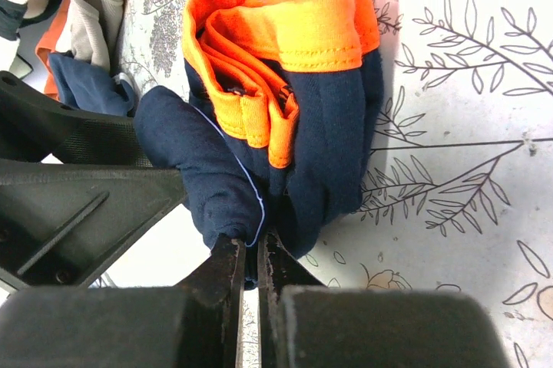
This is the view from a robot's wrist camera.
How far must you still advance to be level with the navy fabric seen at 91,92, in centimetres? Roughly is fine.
Still 18 cm.
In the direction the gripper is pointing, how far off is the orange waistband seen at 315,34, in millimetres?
5 mm along the approach axis.
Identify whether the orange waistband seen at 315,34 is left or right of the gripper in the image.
Right!
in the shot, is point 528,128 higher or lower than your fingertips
Point 528,128 is higher in the shot.
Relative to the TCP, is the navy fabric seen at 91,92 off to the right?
no
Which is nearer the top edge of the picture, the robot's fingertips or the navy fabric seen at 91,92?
The navy fabric seen at 91,92 is closer to the top edge than the robot's fingertips.
